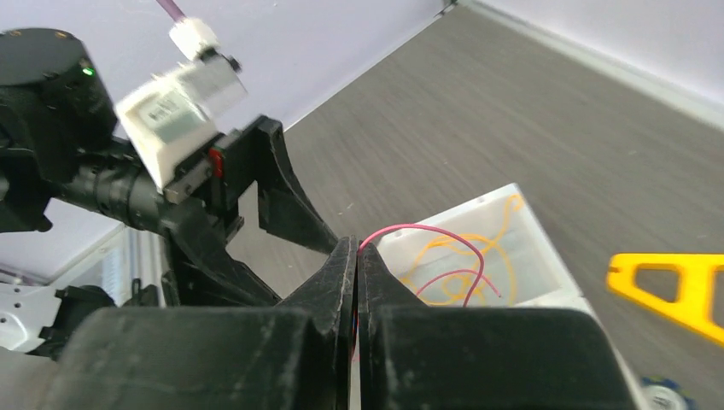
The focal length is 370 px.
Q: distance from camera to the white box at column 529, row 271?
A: Close to 38.0 centimeters.
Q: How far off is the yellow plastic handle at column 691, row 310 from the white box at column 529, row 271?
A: Roughly 12.8 centimeters.
